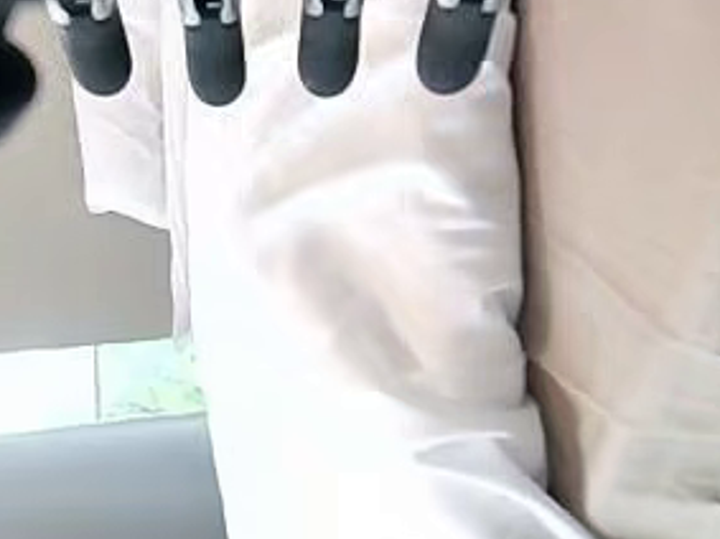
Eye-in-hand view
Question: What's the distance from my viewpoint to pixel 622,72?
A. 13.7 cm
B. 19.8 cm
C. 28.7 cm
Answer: C. 28.7 cm

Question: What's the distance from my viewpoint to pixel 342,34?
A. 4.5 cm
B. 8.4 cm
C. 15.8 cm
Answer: C. 15.8 cm

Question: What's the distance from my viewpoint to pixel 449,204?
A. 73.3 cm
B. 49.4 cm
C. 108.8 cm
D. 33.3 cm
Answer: D. 33.3 cm

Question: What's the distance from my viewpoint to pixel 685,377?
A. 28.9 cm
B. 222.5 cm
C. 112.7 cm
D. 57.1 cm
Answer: A. 28.9 cm

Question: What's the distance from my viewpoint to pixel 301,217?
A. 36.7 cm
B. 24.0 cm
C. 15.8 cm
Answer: A. 36.7 cm

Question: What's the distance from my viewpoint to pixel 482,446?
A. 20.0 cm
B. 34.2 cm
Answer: B. 34.2 cm

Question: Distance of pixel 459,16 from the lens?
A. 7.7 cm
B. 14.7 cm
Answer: B. 14.7 cm

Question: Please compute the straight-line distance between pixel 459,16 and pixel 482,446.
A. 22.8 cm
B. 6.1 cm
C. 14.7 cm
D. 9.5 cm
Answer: A. 22.8 cm

